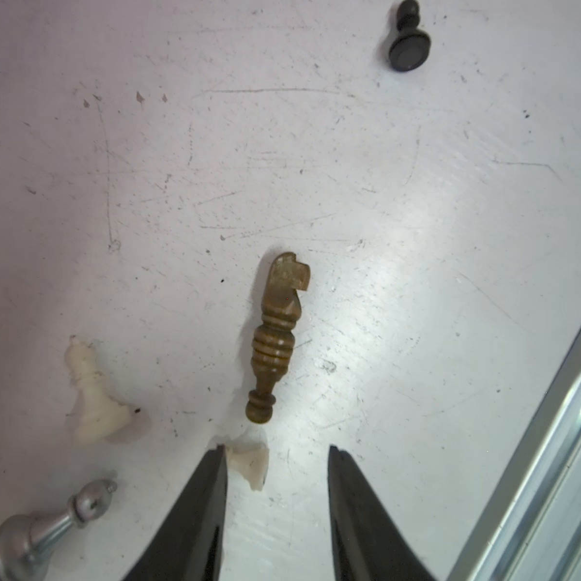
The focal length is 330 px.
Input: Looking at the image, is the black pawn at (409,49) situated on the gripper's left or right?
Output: right
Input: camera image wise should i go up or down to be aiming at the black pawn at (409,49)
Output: up
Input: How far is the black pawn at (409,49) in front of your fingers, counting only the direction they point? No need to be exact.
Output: 9 cm
